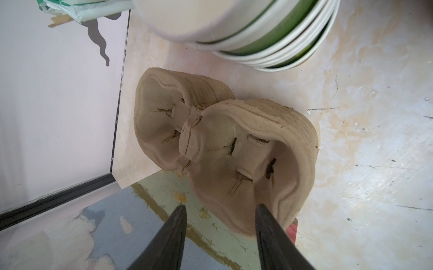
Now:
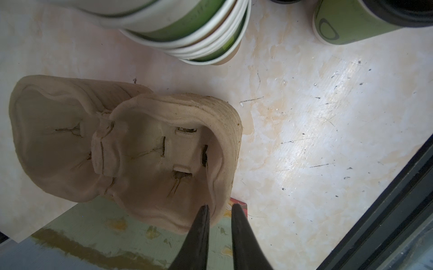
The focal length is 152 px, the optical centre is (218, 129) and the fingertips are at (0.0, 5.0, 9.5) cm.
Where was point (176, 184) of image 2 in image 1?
[236, 184]
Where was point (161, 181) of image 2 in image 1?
[224, 176]
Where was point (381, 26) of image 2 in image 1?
out of view
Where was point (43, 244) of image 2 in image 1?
[136, 194]
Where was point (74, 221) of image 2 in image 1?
[154, 184]
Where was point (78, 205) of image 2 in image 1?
[157, 173]
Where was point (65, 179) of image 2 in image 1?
[157, 148]
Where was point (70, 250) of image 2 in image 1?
[150, 204]
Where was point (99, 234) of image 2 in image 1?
[167, 200]
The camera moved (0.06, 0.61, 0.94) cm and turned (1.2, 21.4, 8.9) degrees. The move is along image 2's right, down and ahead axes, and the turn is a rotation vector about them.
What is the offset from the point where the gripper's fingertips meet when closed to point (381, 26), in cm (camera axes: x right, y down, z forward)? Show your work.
Same point in image 1: out of view, so can't triangulate
Depth ≈ 10.8 cm
Right of the camera ≈ 11.7 cm
Down from the camera ≈ -6.9 cm
From the fingertips = (right, down, depth) - fingertips = (11.7, -6.9, 10.8) - (0.0, 5.0, 9.5) = (11.7, -11.9, 1.3) cm
Between the fingers? no
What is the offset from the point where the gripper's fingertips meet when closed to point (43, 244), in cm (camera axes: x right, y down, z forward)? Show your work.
Same point in image 1: (136, 194)
Lens distortion: small
Corrected for the turn = (136, 194) rotated by (-1.2, -21.4, -8.9) degrees = (55, 243)
Parallax in x = 55 - 43 = 12 px
Pixels from centre = 55 - 218 = -163 px
Depth = (focal length * move right - pixels from centre * move ahead) / parallax = (152 * 0.06 - (-163) * 0.94) / 12 = (9.12 - (-153.22)) / 12 = 162.34 / 12 = 13.5 cm
Right of the camera ≈ -15.5 cm
Down from the camera ≈ 9.6 cm
From the fingertips = (right, down, depth) - fingertips = (-15.5, 9.6, 13.5) - (0.0, 5.0, 9.5) = (-15.5, 4.6, 4.0) cm
Between the fingers? no
